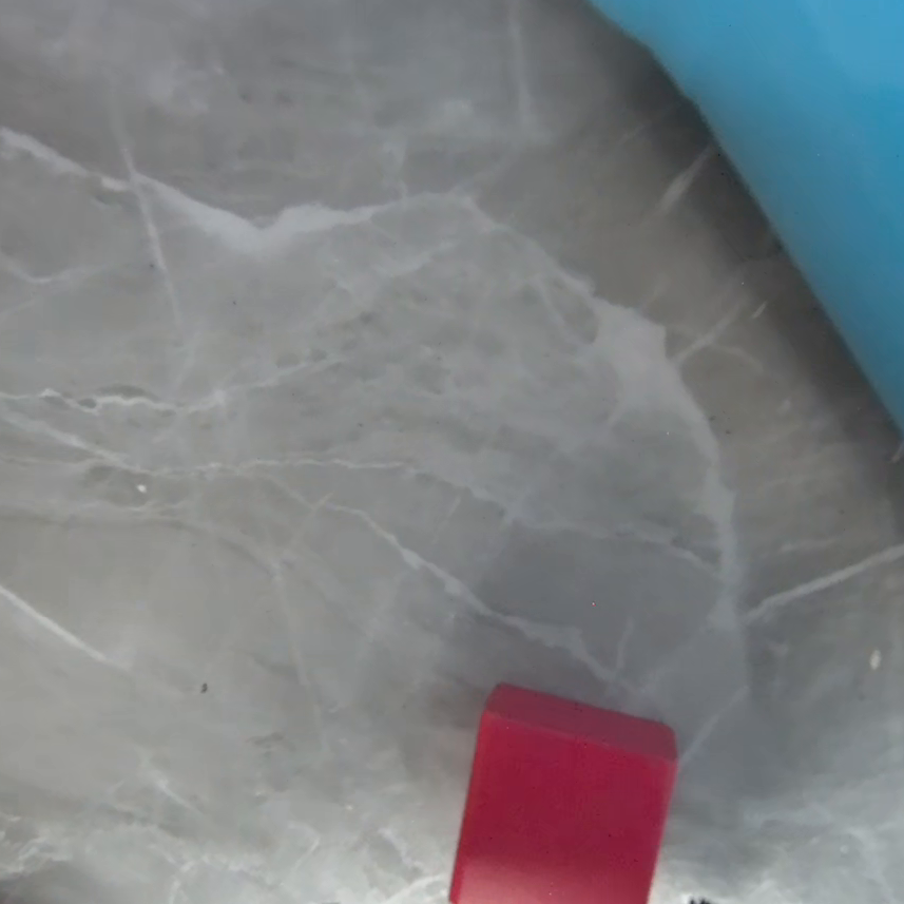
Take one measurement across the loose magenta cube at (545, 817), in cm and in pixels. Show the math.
Actual span ~ 3.0 cm
Edge pixels: (466, 800), (661, 842)
Span in the image = sqrt((661 - 466)**2 + (842 - 800)**2) = 199 px
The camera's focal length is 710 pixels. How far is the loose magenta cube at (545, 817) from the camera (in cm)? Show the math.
Depth = focal length * actual span / span in the image = 710 * 3.0 / 199 = 10.7 cm
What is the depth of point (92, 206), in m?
0.125
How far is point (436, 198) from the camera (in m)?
0.116
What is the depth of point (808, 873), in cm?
11.7
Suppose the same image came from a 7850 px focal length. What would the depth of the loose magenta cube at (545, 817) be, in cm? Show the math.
Depth = focal length * actual span / span in the image = 7850 * 3.0 / 199 = 118.3 cm
